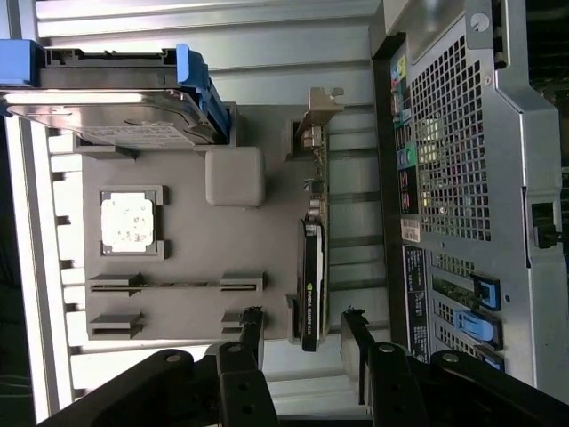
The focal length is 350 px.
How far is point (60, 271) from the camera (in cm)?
31.6
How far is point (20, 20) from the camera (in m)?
0.310
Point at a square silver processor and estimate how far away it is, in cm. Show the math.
Location: (127, 213)
Opposite edges: (128, 193), (128, 253)
Span in the image = 253 - 193 = 60 px
Physical span ≈ 5.0 cm
Depth = focal length · physical span / span in the image = 350 · 5.0 / 60 = 29.2 cm
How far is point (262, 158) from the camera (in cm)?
17.3
